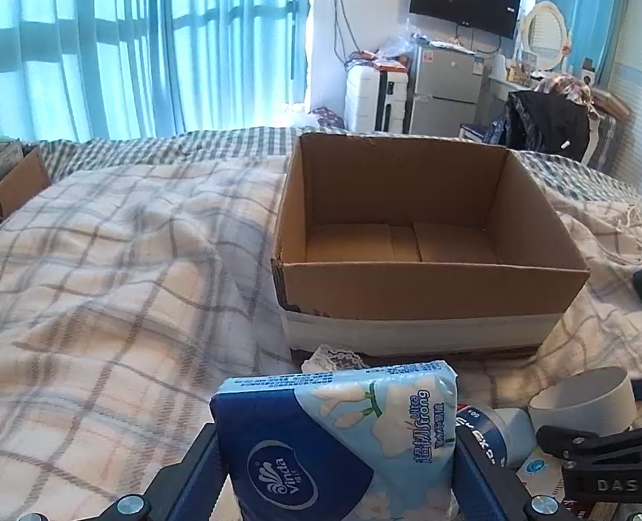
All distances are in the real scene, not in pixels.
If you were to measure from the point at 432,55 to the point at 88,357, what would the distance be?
206.2cm

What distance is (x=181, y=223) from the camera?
0.336 m

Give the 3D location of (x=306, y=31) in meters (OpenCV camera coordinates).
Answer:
(-0.098, -1.420, 1.984)

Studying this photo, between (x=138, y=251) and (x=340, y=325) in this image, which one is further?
(x=138, y=251)

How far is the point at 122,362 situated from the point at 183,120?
2083 mm

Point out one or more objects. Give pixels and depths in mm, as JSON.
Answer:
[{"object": "blue Vinda tissue pack", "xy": [345, 447], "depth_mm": 90}]

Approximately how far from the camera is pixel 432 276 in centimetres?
21.1

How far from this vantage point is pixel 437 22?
1.913 meters

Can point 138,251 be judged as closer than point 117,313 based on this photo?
No

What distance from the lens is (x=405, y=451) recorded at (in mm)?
88

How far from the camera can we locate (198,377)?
0.228 meters

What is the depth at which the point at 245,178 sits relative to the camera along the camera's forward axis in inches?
18.04

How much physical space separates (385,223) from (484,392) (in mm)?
234

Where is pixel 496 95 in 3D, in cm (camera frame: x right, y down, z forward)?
(100.1, -102.4, 189.9)

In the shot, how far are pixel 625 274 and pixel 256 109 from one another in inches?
89.86

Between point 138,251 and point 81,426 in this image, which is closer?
point 81,426

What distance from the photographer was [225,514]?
14.3 centimetres

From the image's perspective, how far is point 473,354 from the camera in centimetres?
26.4
